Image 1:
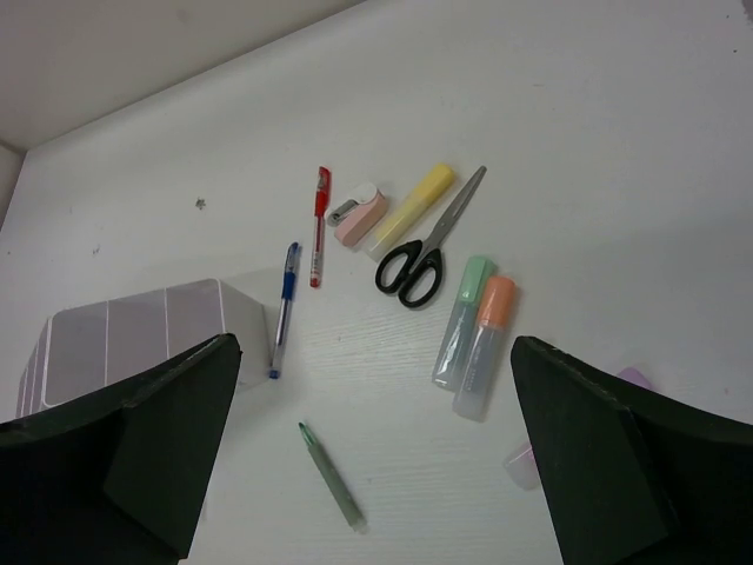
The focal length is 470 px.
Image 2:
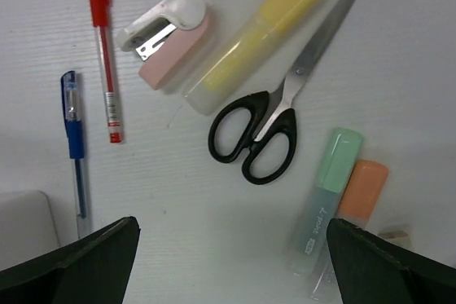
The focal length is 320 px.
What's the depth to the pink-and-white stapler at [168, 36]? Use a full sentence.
Relative to the camera, the pink-and-white stapler at [168, 36] sits at a depth of 208 mm.
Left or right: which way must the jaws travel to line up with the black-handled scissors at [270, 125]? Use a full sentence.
In this image, the black-handled scissors at [270, 125] sit on the gripper's right.
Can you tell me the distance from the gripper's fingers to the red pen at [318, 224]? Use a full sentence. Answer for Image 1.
The straight-line distance between the gripper tips and the red pen at [318, 224] is 375 mm.
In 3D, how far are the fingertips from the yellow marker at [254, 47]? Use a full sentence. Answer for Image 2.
The yellow marker at [254, 47] lies roughly 129 mm from the fingertips.
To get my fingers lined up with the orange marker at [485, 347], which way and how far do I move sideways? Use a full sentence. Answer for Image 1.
Laterally, the orange marker at [485, 347] lies away from the gripper tips by 91 mm right.
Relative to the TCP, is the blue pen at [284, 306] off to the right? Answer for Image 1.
No.
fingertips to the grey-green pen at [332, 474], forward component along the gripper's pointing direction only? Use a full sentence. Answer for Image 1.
Along where the gripper points, the separation between its tips and the grey-green pen at [332, 474] is 52 mm.
